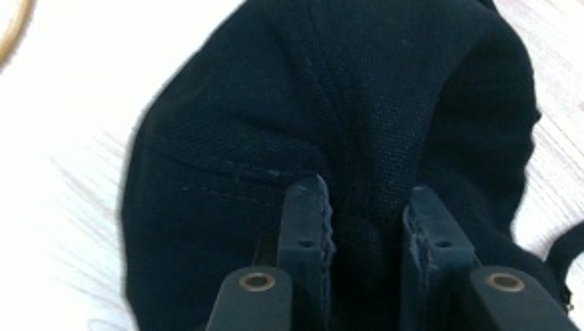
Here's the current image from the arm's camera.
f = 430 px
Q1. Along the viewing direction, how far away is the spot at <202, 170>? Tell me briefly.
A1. 123 mm or so.

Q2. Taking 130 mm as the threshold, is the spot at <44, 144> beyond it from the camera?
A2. Yep

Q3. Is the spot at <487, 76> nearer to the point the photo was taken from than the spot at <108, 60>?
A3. Yep

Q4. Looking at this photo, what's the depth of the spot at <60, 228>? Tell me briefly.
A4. Its depth is about 204 mm.

